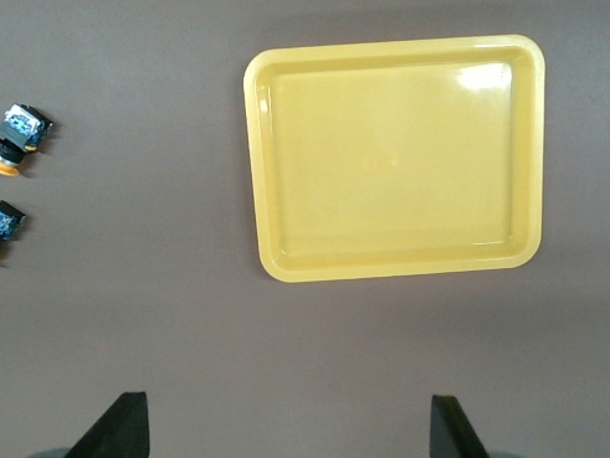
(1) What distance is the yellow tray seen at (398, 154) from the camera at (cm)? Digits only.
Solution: 56.6
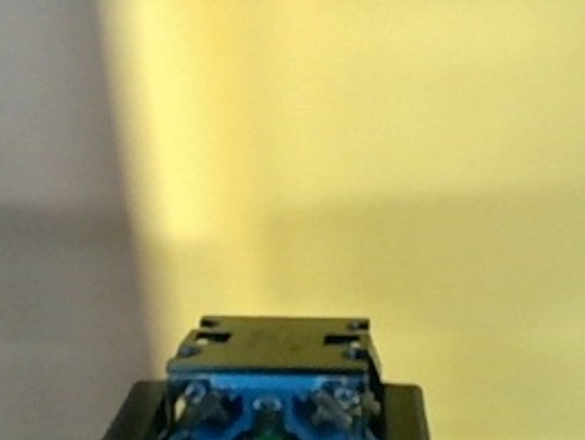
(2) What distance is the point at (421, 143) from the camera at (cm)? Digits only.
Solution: 23.2
